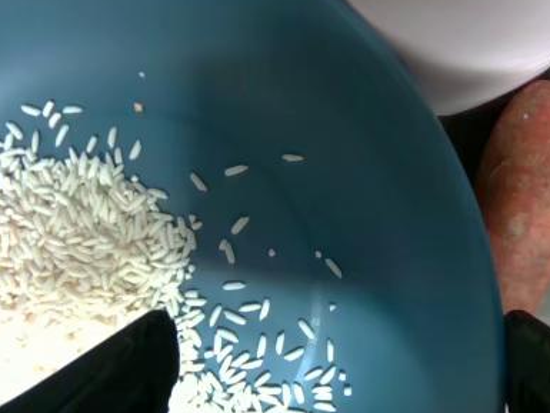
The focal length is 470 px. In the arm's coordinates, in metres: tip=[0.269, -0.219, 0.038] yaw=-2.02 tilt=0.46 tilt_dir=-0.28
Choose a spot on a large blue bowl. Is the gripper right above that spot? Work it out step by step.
Large blue bowl: pixel (36, 6)
Where the gripper would land: (338, 298)
Error right in the picture ≈ -0.076 m
Error up in the picture ≈ 0.075 m
Picture right, in the arm's axes = (cos(yaw), sin(yaw)) = (cos(-2.02), sin(-2.02)) = (-0.434, -0.901)
Picture up, in the arm's axes = (-sin(yaw), cos(yaw)) = (0.901, -0.434)
Move = error right · picture right + error up · picture up = -0.076 · (-0.434, -0.901) + 0.075 · (0.901, -0.434) = (0.101, 0.036) m
New position = tip + move = (0.269, -0.219) + (0.101, 0.036) = (0.370, -0.183) m
Length of the move = √(0.101² + 0.036²) = 0.107 m
Lined up (within 0.02 m)? 0.107 ≥ 0.02, so no
